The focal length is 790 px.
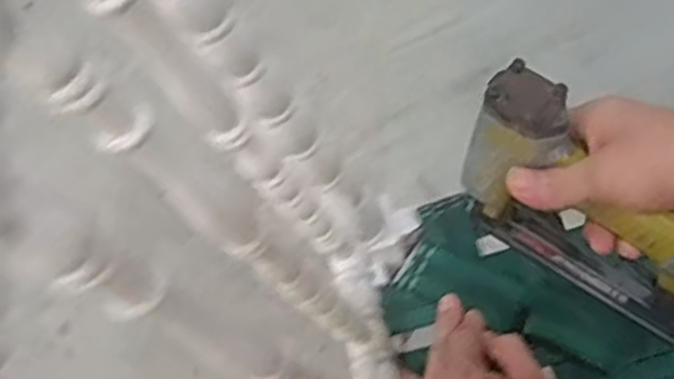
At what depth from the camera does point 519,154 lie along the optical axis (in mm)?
482

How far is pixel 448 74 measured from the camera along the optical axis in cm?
123.3

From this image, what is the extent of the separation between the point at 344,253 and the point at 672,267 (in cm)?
21.5

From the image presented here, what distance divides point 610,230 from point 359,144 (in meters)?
0.751

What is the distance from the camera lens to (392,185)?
1.199 m

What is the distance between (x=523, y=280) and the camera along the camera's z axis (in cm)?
62.5

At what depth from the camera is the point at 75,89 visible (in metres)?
0.263

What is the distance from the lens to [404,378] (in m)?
0.581

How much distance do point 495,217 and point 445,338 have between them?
10.7cm

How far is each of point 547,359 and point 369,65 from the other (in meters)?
0.726

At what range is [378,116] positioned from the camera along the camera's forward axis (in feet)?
4.030

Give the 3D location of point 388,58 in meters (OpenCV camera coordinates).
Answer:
(0.084, -0.198, 1.237)

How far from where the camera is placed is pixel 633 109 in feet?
1.497

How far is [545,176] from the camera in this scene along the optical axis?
0.459 metres

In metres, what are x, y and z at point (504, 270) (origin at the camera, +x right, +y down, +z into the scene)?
(0.138, 0.066, 0.633)

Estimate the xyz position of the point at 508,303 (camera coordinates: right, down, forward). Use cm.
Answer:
(13.9, 9.2, 62.3)

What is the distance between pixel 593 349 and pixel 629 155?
0.699 ft

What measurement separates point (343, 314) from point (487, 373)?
5.28 inches
